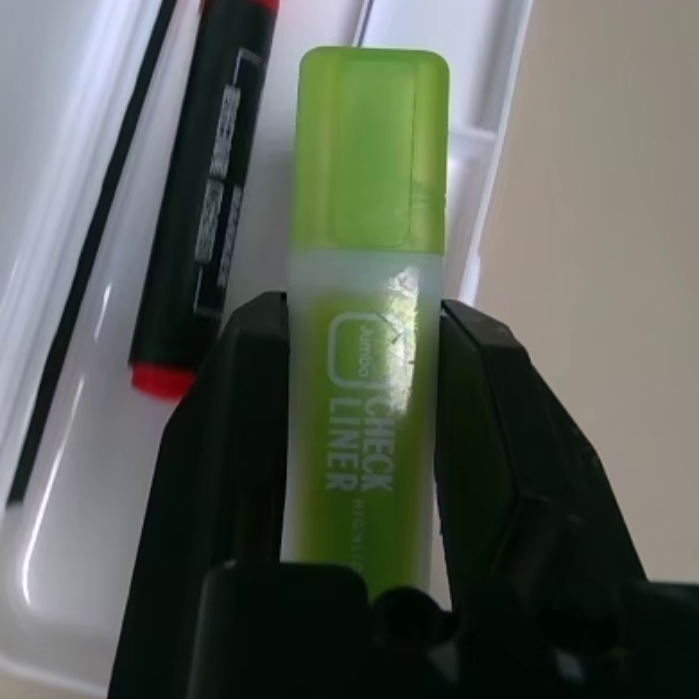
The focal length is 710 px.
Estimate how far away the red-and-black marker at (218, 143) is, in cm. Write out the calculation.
Real size: about 1.7 cm
Edges: (176, 135), (249, 150)
Size in the image = sqrt((249 - 176)^2 + (150 - 135)^2) = 75 px
Depth = focal length * real size / size in the image = 710 * 1.7 / 75 = 16.1 cm
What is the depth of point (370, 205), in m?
0.109
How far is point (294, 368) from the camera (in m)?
0.109
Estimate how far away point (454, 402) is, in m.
0.104
